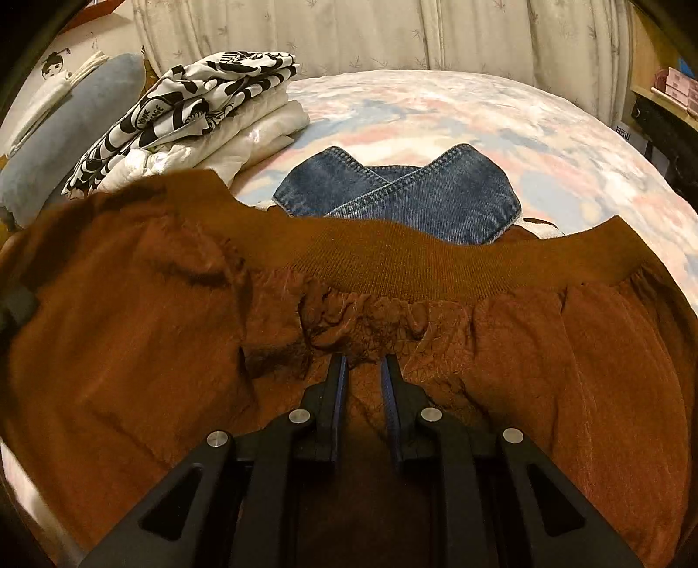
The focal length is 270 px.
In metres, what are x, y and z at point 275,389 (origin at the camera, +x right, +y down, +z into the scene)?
(-0.043, 0.050, 0.134)

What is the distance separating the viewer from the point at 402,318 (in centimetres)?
14.4

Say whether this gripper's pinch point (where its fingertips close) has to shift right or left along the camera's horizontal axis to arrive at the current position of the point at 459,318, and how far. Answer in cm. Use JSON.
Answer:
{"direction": "right", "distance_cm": 5.5}

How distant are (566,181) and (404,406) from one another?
39.6 cm

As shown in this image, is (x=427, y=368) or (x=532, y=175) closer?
(x=427, y=368)

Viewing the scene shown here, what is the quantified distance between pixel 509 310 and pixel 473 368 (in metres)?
0.042

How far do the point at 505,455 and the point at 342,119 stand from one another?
1.745ft

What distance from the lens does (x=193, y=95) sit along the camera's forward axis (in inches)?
9.14

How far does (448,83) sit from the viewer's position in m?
0.631

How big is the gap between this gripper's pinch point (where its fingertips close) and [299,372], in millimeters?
32

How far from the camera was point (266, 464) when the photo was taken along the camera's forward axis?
0.063 meters

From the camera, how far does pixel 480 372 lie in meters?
0.121

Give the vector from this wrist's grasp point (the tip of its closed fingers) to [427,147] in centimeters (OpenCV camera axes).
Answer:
(9.8, -24.3, 20.1)

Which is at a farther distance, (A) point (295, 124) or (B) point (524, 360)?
(A) point (295, 124)

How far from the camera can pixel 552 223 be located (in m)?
0.222

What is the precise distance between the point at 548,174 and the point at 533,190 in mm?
74

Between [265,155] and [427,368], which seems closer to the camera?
[427,368]

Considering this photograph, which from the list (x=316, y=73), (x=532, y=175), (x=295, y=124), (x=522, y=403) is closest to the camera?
(x=522, y=403)

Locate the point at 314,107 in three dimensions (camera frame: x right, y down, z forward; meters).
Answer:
(-0.098, -0.440, 0.517)

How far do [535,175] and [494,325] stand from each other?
0.940 feet

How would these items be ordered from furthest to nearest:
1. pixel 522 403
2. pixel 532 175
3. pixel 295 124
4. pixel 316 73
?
pixel 316 73, pixel 295 124, pixel 532 175, pixel 522 403

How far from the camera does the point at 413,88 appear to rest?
0.594 m

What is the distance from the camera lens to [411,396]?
0.323 feet

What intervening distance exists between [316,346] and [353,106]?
561 mm

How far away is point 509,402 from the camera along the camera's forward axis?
0.109 metres

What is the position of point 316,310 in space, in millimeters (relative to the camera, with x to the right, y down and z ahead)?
(-22, 8, 151)

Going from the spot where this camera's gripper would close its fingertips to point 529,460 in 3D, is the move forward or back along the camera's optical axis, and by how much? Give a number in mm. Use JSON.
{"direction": "back", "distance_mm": 69}
